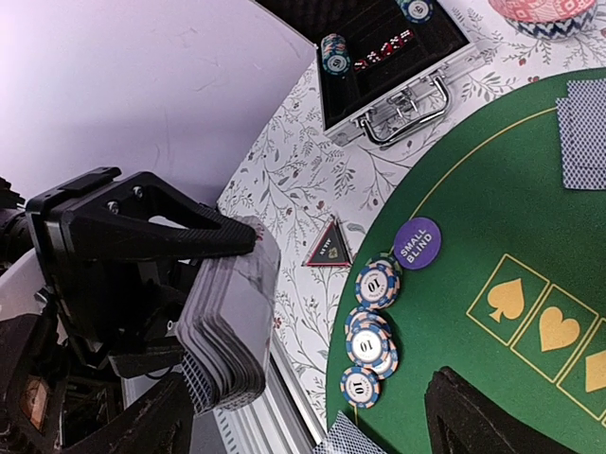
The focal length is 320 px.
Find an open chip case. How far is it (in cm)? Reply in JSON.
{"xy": [388, 57], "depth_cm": 36.3}
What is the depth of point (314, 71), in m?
0.508
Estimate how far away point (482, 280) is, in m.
0.218
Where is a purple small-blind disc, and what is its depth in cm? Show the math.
Pixel: (417, 242)
Edges: (399, 262), (436, 224)
Size in the image = √((436 − 399)² + (262 − 224)²) = 53 px
Physical size ≈ 4.6 cm
Distance from the camera = focal length × physical size / size in the image = 320 × 4.6 / 53 = 27.8 cm
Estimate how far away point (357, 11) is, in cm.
40.9
